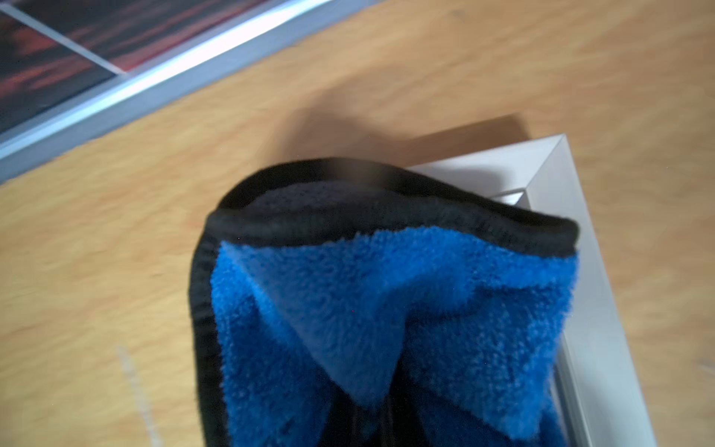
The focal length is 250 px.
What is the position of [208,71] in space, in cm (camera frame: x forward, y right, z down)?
(15.5, -9.2, -8.7)

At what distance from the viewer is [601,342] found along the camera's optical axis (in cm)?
9.7

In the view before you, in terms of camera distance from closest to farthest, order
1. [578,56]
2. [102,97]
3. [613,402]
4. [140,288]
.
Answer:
[613,402]
[578,56]
[140,288]
[102,97]

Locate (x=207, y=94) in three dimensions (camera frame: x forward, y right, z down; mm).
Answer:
(153, -91, -73)

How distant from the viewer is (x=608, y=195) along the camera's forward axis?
0.11 m

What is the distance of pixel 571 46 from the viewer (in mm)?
120

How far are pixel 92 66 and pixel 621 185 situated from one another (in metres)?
0.29

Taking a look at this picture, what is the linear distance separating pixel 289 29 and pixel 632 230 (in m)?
0.20

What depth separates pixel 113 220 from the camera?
0.15 m

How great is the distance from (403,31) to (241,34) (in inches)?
3.84

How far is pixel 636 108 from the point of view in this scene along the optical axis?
0.368 ft

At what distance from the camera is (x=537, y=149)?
0.11 m

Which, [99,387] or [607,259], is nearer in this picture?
[607,259]

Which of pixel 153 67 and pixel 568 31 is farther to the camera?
pixel 153 67

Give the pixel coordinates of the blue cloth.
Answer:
[387,309]

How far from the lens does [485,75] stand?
0.12 meters

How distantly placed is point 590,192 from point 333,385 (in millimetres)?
129

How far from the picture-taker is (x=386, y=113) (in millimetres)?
130
